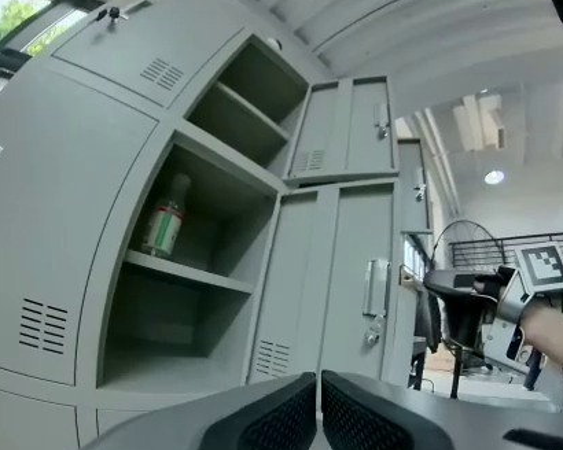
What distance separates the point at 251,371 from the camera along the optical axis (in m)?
0.331

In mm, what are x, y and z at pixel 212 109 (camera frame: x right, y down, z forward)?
(-194, -324, 560)

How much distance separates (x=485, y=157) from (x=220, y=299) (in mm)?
6234

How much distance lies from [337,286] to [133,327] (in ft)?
1.986

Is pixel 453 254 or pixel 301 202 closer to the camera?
pixel 301 202

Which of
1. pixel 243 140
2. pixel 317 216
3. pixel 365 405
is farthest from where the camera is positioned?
pixel 243 140

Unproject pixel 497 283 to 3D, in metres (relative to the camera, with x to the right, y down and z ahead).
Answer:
(0.255, 0.056, 0.162)

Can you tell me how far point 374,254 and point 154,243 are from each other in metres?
0.400

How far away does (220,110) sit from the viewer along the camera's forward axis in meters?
0.562

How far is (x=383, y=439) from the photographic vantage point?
0.041m

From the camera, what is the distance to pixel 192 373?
0.347 m

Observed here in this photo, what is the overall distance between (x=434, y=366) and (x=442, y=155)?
15.657ft

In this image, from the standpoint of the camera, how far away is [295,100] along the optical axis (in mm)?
713

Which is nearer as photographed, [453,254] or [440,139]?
[440,139]

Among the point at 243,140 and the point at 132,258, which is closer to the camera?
the point at 132,258

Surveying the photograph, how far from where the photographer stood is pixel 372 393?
6.2 centimetres

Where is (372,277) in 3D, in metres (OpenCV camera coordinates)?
(0.139, 0.078, 0.290)

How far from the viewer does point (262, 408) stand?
0.194ft

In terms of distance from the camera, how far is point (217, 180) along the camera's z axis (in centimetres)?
48.4

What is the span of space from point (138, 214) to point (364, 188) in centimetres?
38.8

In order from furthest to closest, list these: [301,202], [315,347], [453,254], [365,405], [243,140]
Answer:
[453,254] > [243,140] > [301,202] > [315,347] > [365,405]

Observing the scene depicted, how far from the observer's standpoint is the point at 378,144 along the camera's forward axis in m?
0.443

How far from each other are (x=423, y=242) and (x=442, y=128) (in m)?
2.546
